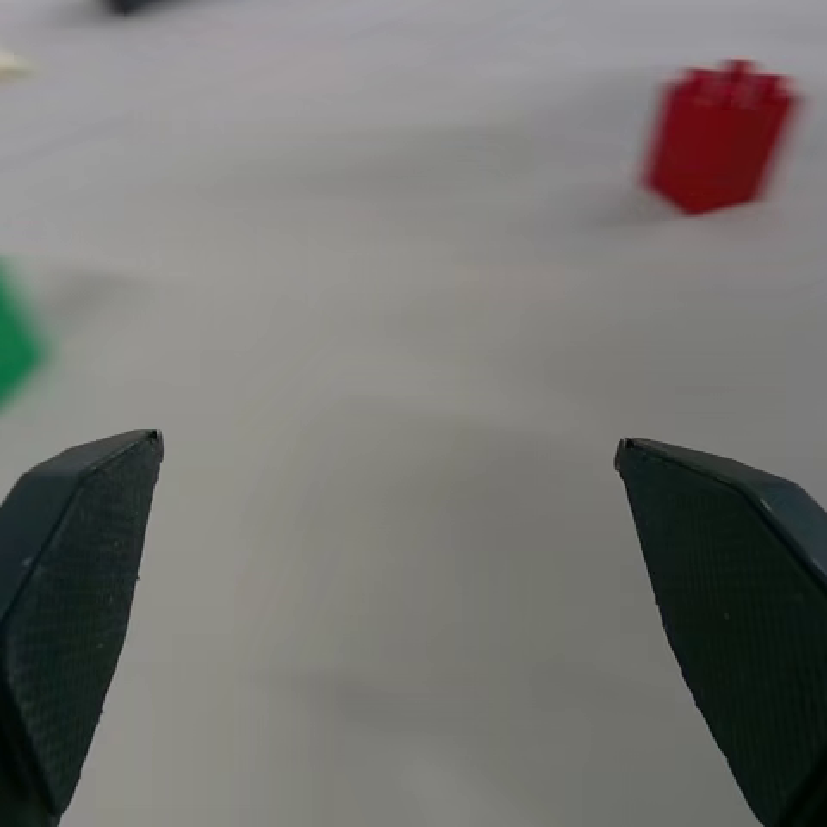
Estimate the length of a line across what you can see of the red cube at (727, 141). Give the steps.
Actual size ≈ 4.3 cm
Opposite edges: (658, 118), (774, 157)
Size in the image = √((774 − 658)² + (157 − 118)²) = 122 px
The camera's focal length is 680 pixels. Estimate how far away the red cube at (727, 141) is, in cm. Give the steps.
Depth = focal length × actual size / size in the image = 680 × 4.3 / 122 = 24.0 cm
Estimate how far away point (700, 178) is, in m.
0.245
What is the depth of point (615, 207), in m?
0.244
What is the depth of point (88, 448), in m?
0.089
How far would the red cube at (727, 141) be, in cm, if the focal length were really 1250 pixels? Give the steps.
Depth = focal length × actual size / size in the image = 1250 × 4.3 / 122 = 44.1 cm
